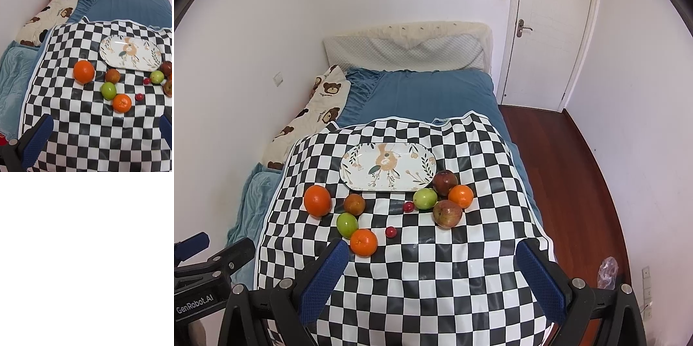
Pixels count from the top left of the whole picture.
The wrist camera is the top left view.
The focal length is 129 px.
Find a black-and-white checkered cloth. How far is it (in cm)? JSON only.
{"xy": [105, 133], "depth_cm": 42.2}
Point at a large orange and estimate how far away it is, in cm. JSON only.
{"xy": [84, 72], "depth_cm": 44.2}
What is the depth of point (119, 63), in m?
0.522
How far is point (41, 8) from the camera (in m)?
1.193
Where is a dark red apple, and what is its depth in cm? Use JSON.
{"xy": [167, 68], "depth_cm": 49.1}
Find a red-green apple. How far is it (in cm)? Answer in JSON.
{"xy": [171, 88], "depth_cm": 43.0}
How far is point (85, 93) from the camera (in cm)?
45.5
